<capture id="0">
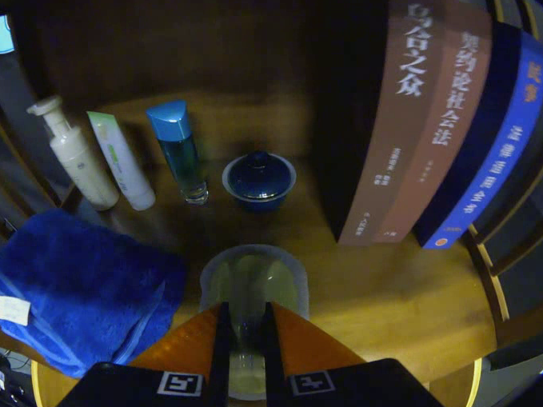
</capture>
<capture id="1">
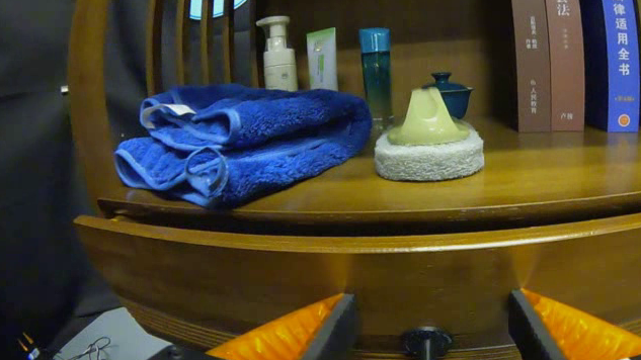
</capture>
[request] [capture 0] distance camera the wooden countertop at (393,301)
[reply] approximately 208 millimetres
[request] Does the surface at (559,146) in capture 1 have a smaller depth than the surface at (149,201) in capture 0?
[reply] yes
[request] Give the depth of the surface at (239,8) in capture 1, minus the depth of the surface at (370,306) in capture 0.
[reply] 237 millimetres
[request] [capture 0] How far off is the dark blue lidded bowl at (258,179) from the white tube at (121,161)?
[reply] approximately 143 millimetres
